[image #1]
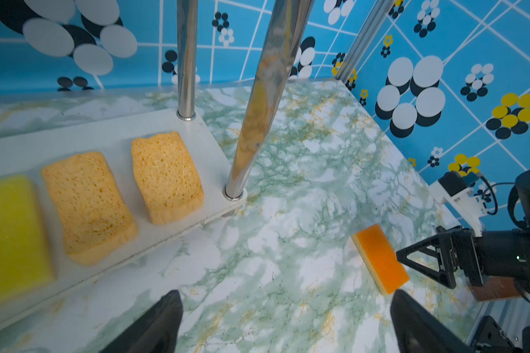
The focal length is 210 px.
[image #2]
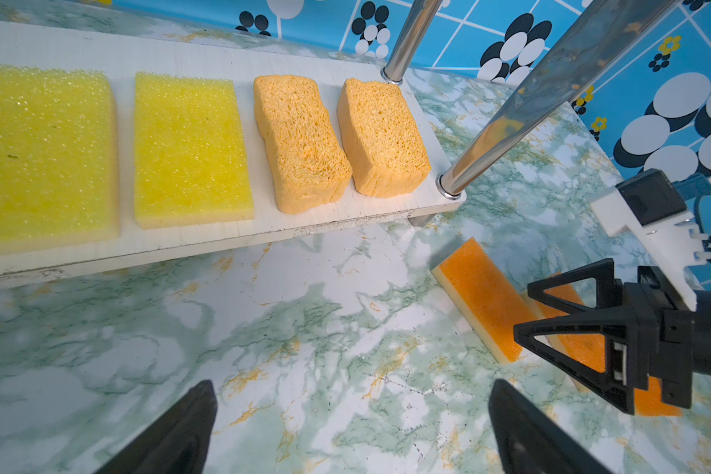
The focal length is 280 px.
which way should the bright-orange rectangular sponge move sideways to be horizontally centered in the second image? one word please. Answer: left
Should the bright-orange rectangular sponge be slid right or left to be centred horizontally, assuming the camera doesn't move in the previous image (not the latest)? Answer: left
